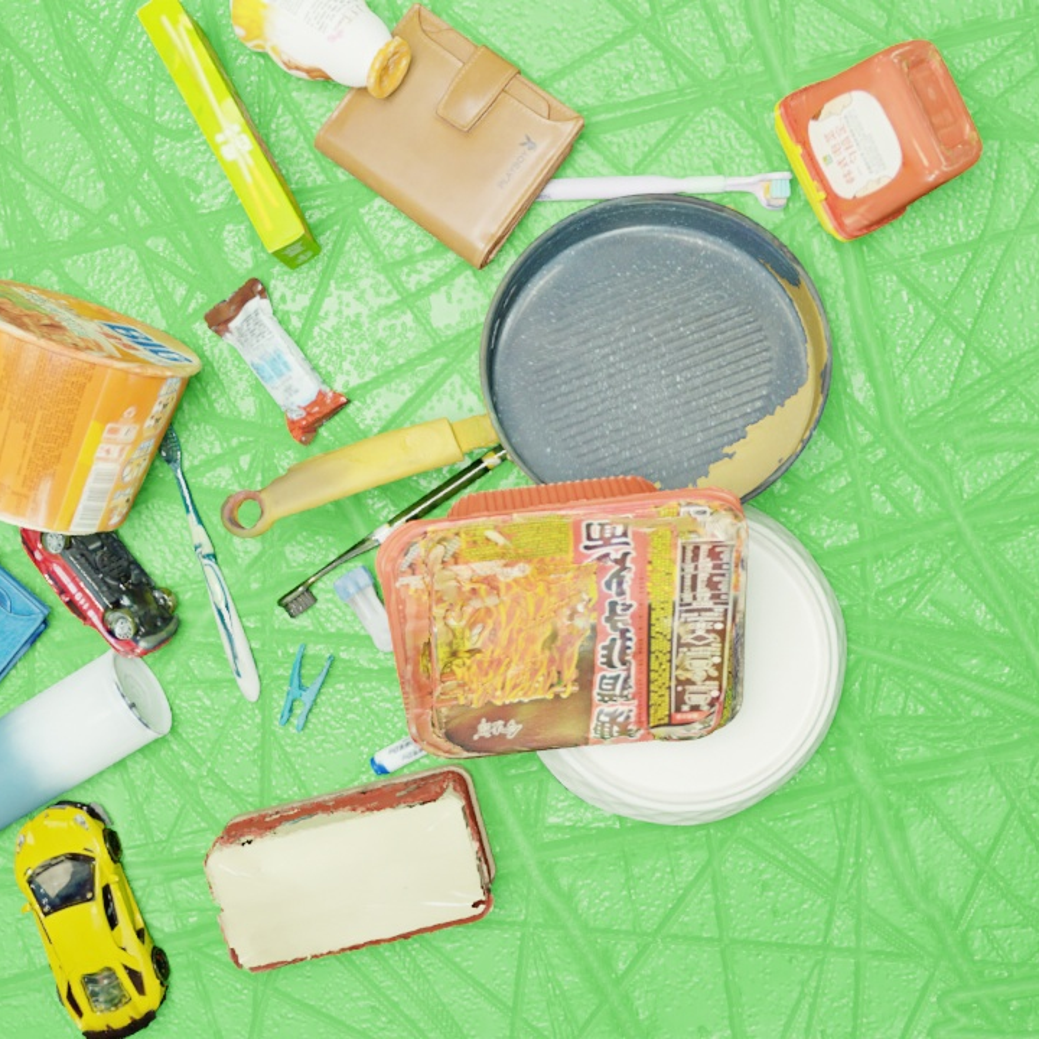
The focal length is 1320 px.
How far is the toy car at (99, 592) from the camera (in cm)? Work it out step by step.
Edges: (22, 528), (141, 656)
Physical size: about 11.0 cm
Size in pixels = sqrt((141 - 22)^2 + (656 - 528)^2) = 175 px
Distance from the camera = focal length * physical size / size in pixels = 1320 * 11.0 / 175 = 83.0 cm
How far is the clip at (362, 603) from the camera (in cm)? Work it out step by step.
Edges: (337, 578), (392, 651)
Physical size: about 5.7 cm
Size in pixels = sqrt((392 - 337)^2 + (651 - 578)^2) = 91 px
Distance from the camera = focal length * physical size / size in pixels = 1320 * 5.7 / 91 = 82.7 cm
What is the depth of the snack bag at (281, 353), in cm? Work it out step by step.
Edges: (229, 296), (323, 422)
Physical size: about 9.7 cm
Size in pixels = sqrt((323 - 229)^2 + (422 - 296)^2) = 157 px
Distance from the camera = focal length * physical size / size in pixels = 1320 * 9.7 / 157 = 81.6 cm
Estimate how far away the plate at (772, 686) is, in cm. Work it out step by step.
Edges: (801, 543), (584, 801)
Physical size: about 20.1 cm
Size in pixels = sqrt((801 - 584)^2 + (801 - 543)^2) = 337 px
Distance from the camera = focal length * physical size / size in pixels = 1320 * 20.1 / 337 = 78.7 cm
